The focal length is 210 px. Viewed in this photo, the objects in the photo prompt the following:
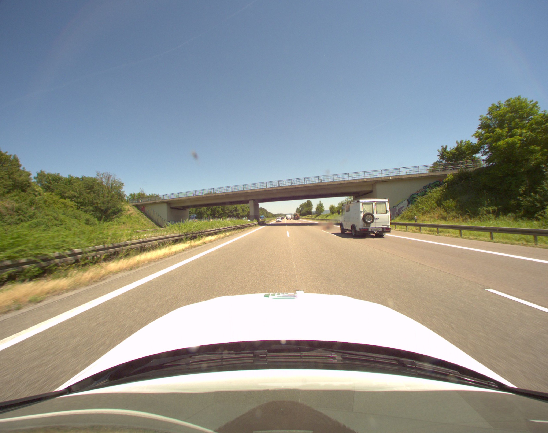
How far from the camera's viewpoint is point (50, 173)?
51057 millimetres

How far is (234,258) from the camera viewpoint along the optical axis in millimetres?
7899

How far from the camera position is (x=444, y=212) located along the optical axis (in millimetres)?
22720

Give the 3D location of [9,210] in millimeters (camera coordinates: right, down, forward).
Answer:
(-29931, -493, 22903)

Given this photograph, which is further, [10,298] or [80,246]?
[80,246]

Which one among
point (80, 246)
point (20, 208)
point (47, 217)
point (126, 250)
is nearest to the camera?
point (80, 246)

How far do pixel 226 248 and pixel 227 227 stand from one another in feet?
33.2

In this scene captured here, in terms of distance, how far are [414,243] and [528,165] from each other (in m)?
20.6

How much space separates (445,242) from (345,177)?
2303 cm

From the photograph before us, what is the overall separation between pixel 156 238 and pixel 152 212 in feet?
153

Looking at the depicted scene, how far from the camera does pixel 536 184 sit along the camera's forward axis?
1907 centimetres

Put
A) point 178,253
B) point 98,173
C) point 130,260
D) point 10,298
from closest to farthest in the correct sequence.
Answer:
point 10,298
point 130,260
point 178,253
point 98,173

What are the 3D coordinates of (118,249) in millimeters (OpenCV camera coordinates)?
(-5884, 1233, 7553)

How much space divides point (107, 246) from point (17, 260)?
2.44 meters

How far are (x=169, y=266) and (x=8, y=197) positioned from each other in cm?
3314

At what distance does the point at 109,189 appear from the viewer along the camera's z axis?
150 ft

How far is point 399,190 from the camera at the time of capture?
30.6m

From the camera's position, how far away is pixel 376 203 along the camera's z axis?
12.7 metres

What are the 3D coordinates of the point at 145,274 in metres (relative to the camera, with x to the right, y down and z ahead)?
(-3.72, 1.65, 5.78)

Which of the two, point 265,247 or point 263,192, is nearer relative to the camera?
point 265,247

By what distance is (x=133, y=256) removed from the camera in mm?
7516

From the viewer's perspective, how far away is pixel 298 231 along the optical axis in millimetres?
20825

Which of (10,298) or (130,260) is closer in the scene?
(10,298)
